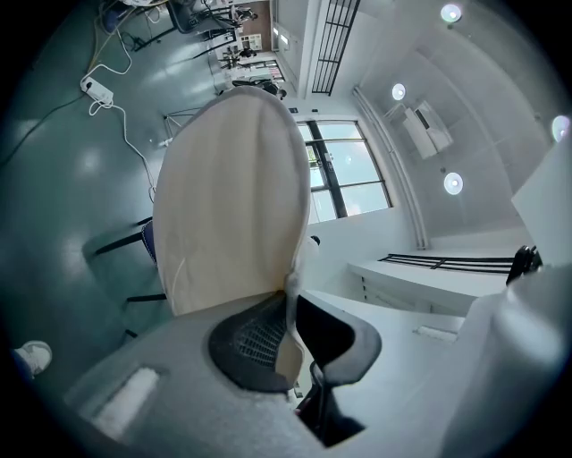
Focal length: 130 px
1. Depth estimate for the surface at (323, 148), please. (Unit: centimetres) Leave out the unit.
363.8
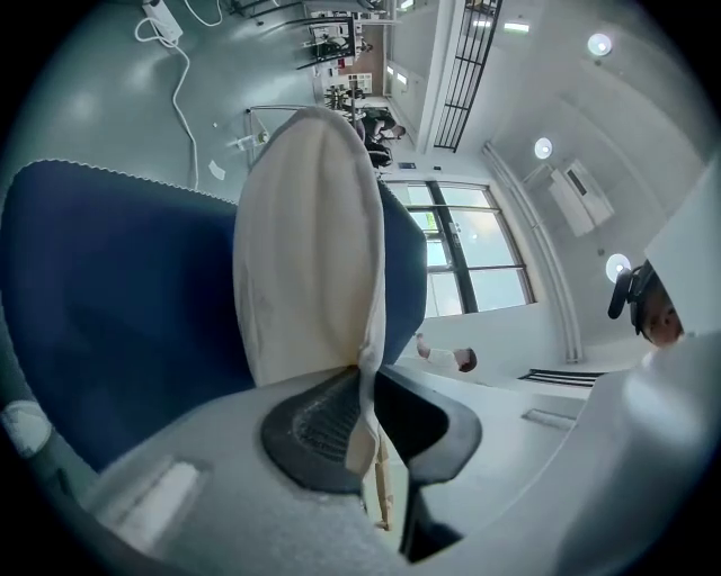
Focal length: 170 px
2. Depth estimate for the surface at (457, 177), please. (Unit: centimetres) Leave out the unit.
345.8
